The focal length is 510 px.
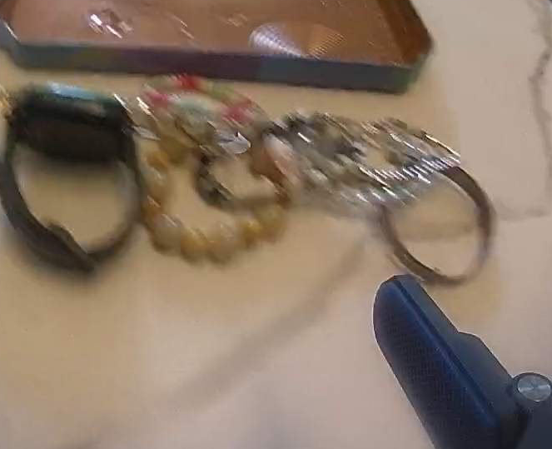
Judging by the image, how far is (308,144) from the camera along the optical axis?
9.14 inches

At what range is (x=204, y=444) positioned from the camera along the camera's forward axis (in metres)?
0.166

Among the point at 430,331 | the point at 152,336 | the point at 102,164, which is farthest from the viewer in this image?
the point at 102,164

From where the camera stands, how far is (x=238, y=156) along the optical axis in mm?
224

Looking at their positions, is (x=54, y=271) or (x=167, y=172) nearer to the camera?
(x=54, y=271)

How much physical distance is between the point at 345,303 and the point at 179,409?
7.7 cm

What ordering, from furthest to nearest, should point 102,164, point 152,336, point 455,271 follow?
point 455,271 → point 102,164 → point 152,336

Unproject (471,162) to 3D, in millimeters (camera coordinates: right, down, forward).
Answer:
(109, -29, 268)

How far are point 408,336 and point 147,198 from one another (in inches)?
5.08

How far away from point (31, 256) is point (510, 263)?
0.220m

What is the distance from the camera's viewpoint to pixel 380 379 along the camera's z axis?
19.5 centimetres

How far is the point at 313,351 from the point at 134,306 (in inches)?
2.74

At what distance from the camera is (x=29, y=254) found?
0.589ft

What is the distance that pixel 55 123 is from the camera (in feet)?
0.591

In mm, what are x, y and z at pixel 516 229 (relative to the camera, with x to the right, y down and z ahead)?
(129, 8, 253)

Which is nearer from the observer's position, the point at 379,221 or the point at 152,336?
the point at 152,336

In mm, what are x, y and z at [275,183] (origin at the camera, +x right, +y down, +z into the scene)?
(0, -17, 219)

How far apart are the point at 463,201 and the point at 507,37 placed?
18.2 centimetres

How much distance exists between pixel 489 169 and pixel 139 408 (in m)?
0.214

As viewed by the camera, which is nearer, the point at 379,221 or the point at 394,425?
the point at 394,425

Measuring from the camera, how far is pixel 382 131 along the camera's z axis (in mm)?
260

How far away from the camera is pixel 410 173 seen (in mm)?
250

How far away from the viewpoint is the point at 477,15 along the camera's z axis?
0.355 meters
